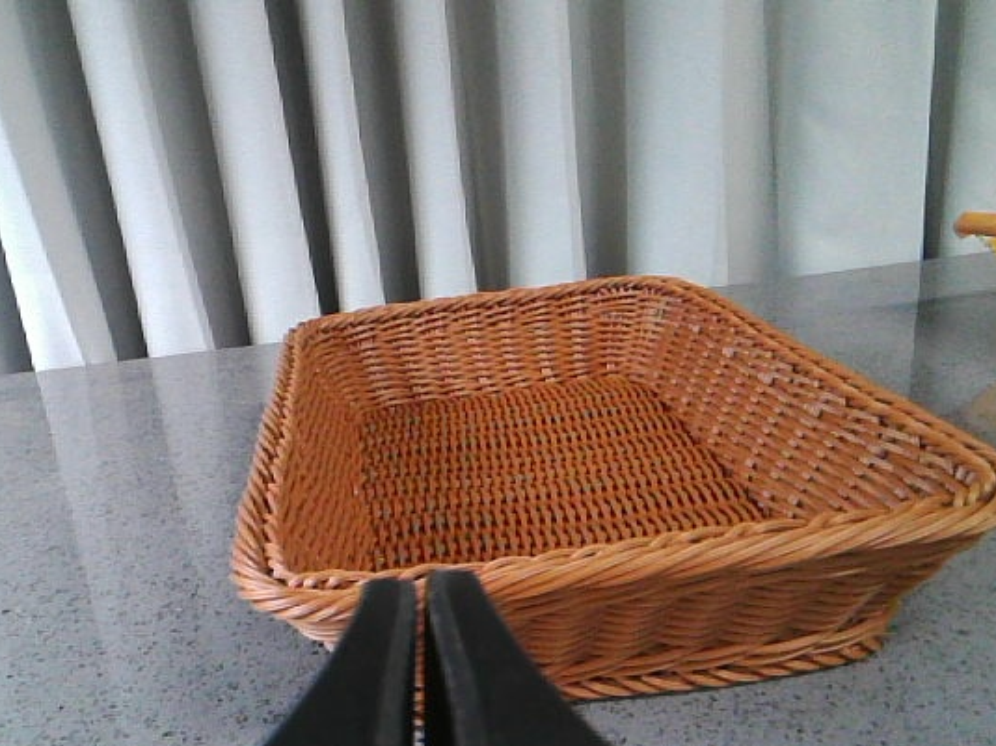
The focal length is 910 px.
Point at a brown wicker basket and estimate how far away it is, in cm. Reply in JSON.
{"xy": [585, 449], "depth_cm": 44.5}
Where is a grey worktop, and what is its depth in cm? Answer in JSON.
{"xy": [28, 596], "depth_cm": 38.8}
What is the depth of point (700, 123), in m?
0.691
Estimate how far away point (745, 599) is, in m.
0.266
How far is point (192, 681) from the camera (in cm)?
32.0
